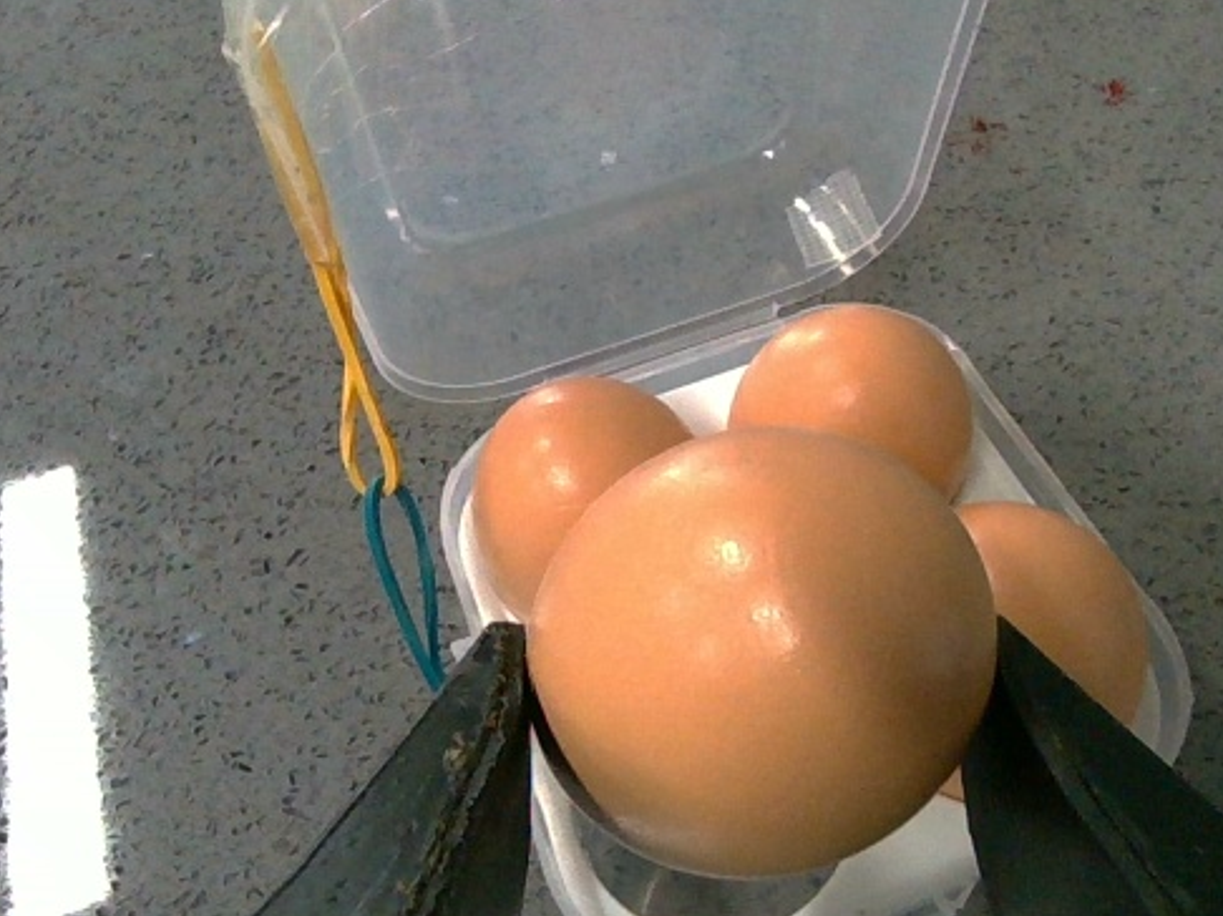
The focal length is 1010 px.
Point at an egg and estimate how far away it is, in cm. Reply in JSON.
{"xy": [766, 627], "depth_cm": 7.9}
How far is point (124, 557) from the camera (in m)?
0.215
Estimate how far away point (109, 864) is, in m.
0.176
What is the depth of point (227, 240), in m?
0.276
